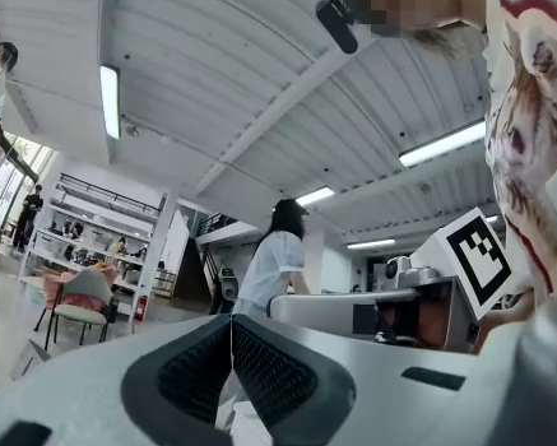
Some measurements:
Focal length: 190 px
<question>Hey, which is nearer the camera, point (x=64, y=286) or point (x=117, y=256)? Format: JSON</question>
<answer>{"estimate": "point (x=64, y=286)"}</answer>
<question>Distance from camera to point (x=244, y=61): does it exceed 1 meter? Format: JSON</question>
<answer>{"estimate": true}</answer>
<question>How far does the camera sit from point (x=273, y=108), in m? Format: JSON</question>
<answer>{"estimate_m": 1.93}</answer>
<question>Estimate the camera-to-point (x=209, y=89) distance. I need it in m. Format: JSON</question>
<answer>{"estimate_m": 1.78}</answer>
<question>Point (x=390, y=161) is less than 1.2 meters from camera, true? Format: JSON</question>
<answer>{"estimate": false}</answer>
